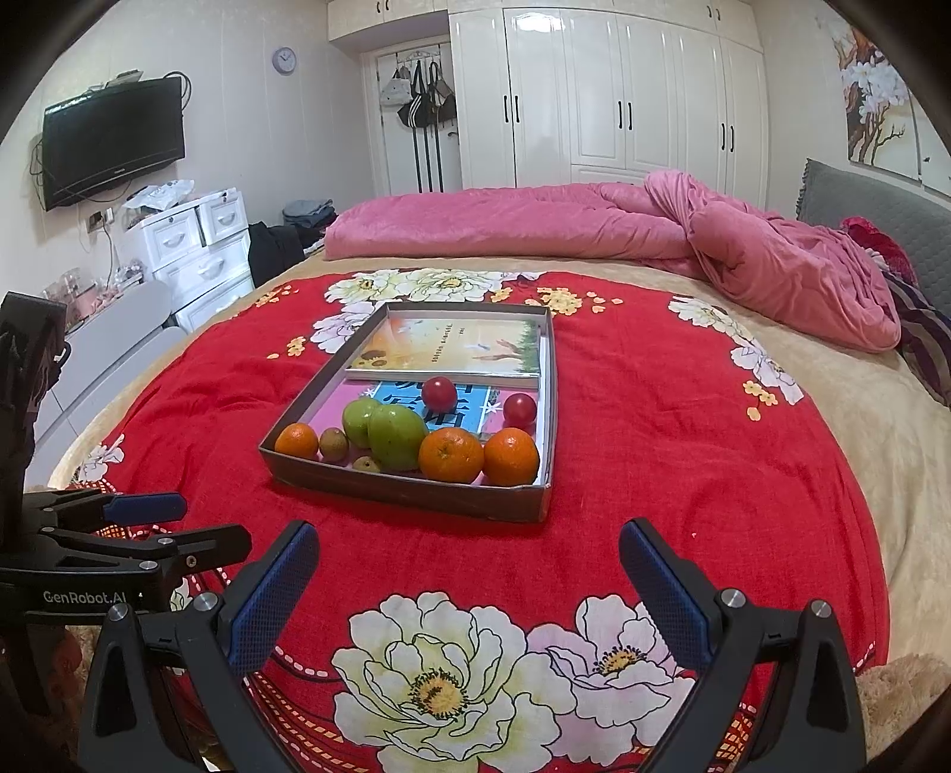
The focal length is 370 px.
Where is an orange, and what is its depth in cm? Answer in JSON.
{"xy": [450, 452], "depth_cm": 22.2}
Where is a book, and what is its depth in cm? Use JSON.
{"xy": [467, 350], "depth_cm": 39.9}
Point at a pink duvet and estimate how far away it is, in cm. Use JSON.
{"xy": [764, 253], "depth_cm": 43.7}
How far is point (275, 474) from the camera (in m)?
0.27
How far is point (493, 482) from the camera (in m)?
0.24
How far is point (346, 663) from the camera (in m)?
0.16
